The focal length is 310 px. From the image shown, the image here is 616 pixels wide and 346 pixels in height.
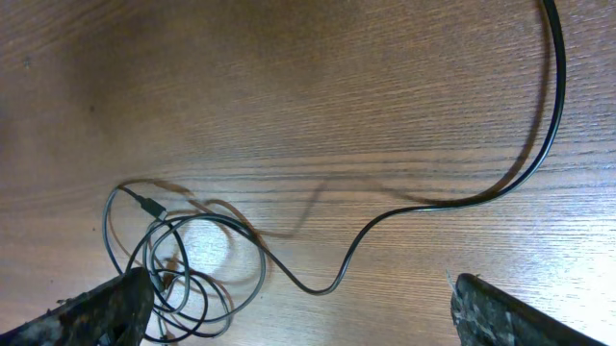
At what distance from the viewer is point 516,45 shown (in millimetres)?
161

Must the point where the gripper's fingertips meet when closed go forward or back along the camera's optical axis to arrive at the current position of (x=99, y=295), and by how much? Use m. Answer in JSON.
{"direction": "back", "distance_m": 0.022}

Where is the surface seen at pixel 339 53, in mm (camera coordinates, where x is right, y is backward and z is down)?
(21, -197, -75)

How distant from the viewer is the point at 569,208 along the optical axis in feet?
0.576

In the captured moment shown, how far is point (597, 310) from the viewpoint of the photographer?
188mm

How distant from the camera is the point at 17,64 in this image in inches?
12.92

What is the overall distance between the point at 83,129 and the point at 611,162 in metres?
0.423

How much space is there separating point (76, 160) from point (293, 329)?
0.297 metres

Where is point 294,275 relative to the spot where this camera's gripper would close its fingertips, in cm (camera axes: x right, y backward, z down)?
(-1.0, -18.0, 5.6)

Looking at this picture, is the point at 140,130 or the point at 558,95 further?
the point at 140,130

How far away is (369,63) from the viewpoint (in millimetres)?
192

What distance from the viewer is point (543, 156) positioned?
171 millimetres

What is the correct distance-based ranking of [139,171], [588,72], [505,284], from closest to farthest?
1. [588,72]
2. [505,284]
3. [139,171]

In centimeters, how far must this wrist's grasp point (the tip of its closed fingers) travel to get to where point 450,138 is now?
14.0

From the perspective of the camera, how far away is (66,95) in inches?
12.33

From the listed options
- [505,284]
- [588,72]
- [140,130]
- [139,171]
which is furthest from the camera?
[139,171]

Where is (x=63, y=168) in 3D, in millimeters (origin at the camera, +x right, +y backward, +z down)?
(-282, -360, -4)

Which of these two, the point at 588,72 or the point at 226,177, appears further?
the point at 226,177

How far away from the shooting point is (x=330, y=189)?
232 mm

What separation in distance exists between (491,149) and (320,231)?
0.131 meters

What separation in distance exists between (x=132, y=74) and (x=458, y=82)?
0.845 ft

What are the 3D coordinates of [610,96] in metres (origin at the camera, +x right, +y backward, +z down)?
(0.151, -0.153, -0.037)

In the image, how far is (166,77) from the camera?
25.6 cm

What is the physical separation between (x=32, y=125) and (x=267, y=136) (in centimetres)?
30.8

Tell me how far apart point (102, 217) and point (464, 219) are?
1.231 ft

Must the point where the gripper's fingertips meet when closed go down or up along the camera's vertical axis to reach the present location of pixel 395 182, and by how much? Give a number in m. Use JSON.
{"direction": "up", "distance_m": 0.028}
